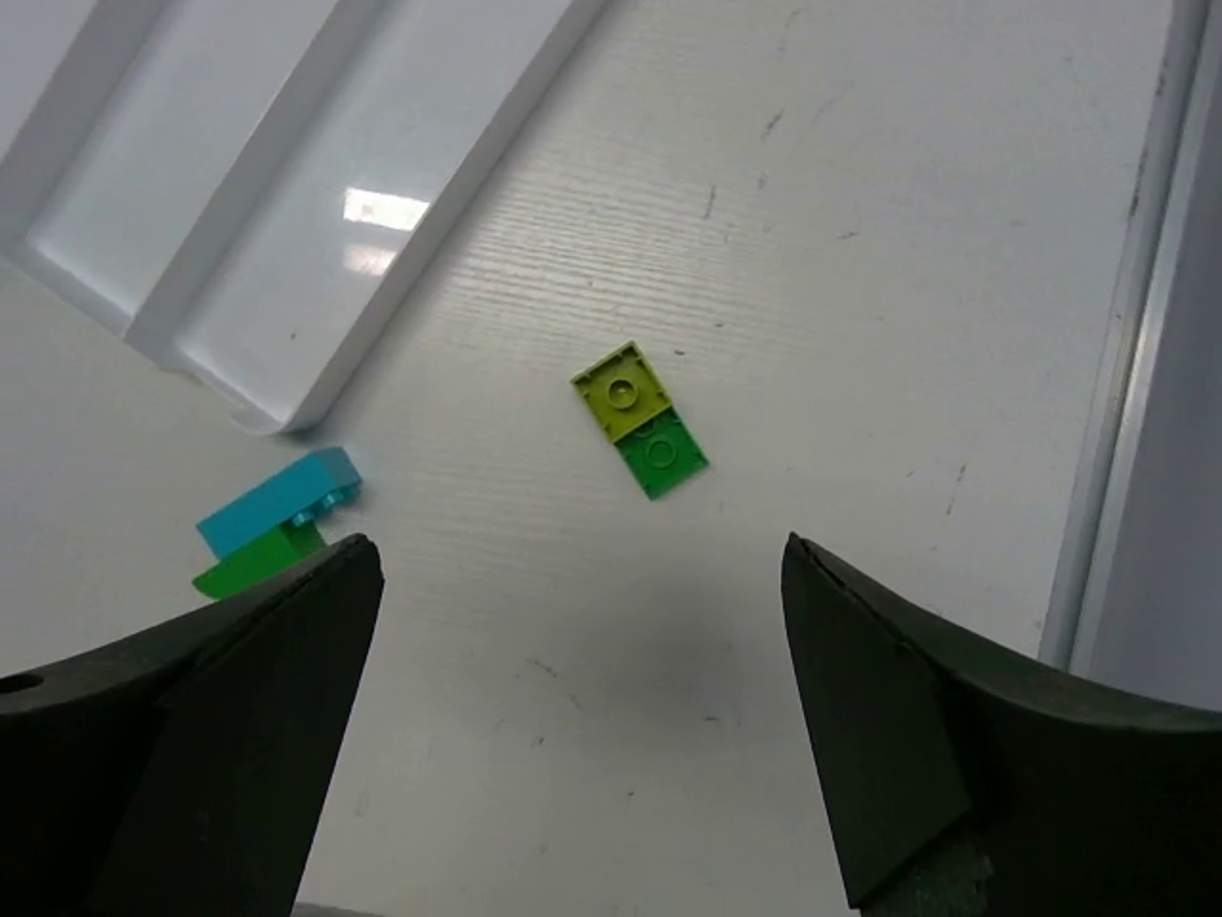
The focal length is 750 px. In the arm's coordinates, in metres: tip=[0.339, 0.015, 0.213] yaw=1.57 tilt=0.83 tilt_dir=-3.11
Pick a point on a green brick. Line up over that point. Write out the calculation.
Green brick: at (659, 449)
Going straight down, the gripper lands at: (611, 481)
Gap right in the image ≈ 0.022 m
Gap up in the image ≈ 0.015 m
Image right, in the arm's axes = (cos(yaw), sin(yaw)) = (cos(1.57), sin(1.57)) = (0.001, 1.000)
Image up, in the arm's axes = (-sin(yaw), cos(yaw)) = (-1.000, 0.001)
Move = gap right * image right + gap up * image up = 0.022 * (0.001, 1.000) + 0.015 * (-1.000, 0.001) = (-0.015, 0.022) m
Goal = tip + move = (0.339, 0.015) + (-0.015, 0.022) = (0.324, 0.037) m
Length of the move = sqrt((-0.015)^2 + 0.022^2) = 0.027 m
Lined up before moving (within 0.02 m)? 0.027 >= 0.02, so no
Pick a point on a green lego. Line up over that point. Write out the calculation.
Green lego: at (621, 390)
Going straight down, the gripper lands at: (611, 481)
Gap right in the image ≈ 0.004 m
Gap up in the image ≈ 0.042 m
Image right, in the arm's axes = (cos(yaw), sin(yaw)) = (cos(1.57), sin(1.57)) = (0.001, 1.000)
Image up, in the arm's axes = (-sin(yaw), cos(yaw)) = (-1.000, 0.001)
Move = gap right * image right + gap up * image up = 0.004 * (0.001, 1.000) + 0.042 * (-1.000, 0.001) = (-0.042, 0.004) m
Goal = tip + move = (0.339, 0.015) + (-0.042, 0.004) = (0.297, 0.019) m
Length of the move = sqrt((-0.042)^2 + 0.004^2) = 0.042 m
Lined up before moving (within 0.02 m)? 0.042 >= 0.02, so no
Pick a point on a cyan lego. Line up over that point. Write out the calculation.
Cyan lego: at (319, 482)
Going straight down, the gripper lands at: (611, 481)
Gap right in the image ≈ -0.126 m
Gap up in the image ≈ 0.001 m
Image right, in the arm's axes = (cos(yaw), sin(yaw)) = (cos(1.57), sin(1.57)) = (0.001, 1.000)
Image up, in the arm's axes = (-sin(yaw), cos(yaw)) = (-1.000, 0.001)
Move = gap right * image right + gap up * image up = -0.126 * (0.001, 1.000) + 0.001 * (-1.000, 0.001) = (-0.001, -0.126) m
Goal = tip + move = (0.339, 0.015) + (-0.001, -0.126) = (0.338, -0.111) m
Length of the move = sqrt((-0.001)^2 + (-0.126)^2) = 0.126 m
Lined up before moving (within 0.02 m)? 0.126 >= 0.02, so no
